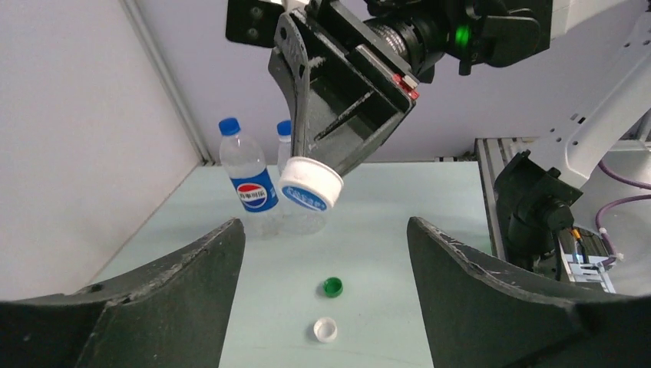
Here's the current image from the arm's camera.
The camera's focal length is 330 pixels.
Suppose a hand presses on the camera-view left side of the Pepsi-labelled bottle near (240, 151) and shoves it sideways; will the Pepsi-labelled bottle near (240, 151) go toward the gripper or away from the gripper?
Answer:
Toward the gripper.
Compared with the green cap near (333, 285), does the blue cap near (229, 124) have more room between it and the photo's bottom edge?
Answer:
Yes.
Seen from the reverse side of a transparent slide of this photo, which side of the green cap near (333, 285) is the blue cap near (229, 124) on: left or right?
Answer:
Right.
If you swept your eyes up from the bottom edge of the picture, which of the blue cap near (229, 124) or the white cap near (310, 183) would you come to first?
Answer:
The white cap.
